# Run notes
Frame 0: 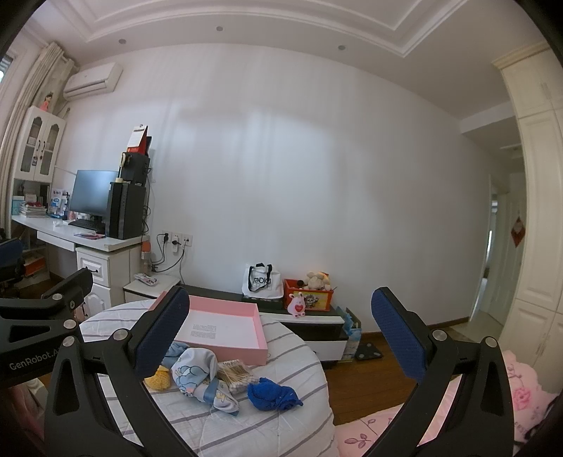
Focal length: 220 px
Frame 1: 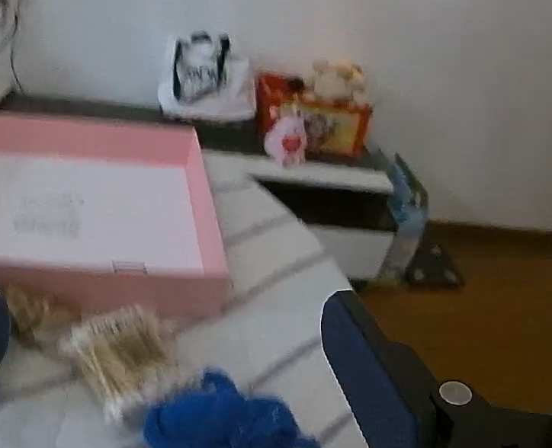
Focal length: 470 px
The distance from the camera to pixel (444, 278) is 1.73 metres.
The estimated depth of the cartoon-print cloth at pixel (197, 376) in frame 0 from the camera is 0.26 metres.
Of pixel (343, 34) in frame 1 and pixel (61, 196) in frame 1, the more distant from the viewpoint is pixel (343, 34) in frame 1.
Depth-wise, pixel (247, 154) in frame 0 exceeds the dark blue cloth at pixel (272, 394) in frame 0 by 1.30 metres.
